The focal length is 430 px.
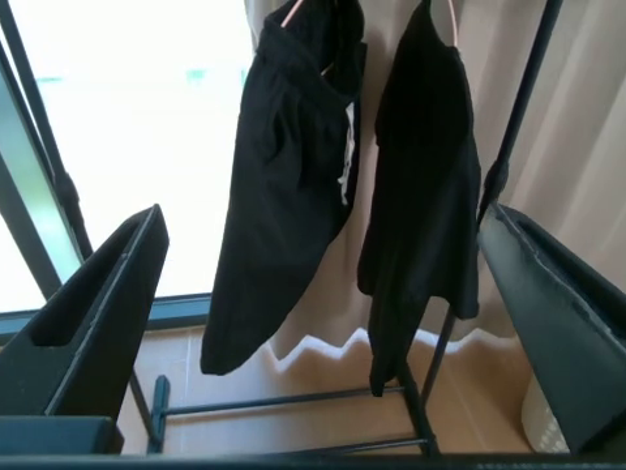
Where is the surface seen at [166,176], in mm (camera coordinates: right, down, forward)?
(-434, -171, 1229)

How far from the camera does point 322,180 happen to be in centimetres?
63.3

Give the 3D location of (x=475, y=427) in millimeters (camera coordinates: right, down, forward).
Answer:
(475, 566, 1258)

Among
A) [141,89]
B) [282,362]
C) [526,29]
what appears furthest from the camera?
[282,362]

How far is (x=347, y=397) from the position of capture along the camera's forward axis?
1.313 m

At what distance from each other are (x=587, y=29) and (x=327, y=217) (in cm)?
63.7

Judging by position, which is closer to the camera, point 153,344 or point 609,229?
point 609,229

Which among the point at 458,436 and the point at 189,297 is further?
the point at 189,297

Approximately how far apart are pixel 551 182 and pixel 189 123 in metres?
0.919

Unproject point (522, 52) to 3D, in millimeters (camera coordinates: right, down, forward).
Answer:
(394, -344, 814)

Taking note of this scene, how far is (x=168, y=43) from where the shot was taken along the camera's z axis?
99.7 centimetres

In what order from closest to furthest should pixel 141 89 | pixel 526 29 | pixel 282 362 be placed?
pixel 526 29 < pixel 141 89 < pixel 282 362

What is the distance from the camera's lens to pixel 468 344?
4.955ft

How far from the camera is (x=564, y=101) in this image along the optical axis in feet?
3.032

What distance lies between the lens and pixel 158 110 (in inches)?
43.44

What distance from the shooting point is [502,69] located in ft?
2.745

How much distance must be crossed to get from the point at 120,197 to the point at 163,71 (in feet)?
1.403

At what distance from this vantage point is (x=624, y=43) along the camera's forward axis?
2.732 ft

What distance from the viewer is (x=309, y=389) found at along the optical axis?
4.345 ft

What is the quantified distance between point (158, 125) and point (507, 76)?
852 millimetres

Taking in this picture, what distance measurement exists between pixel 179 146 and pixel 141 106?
0.465 ft

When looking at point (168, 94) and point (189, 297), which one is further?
point (189, 297)

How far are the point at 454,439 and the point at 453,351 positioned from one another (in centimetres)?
32.1
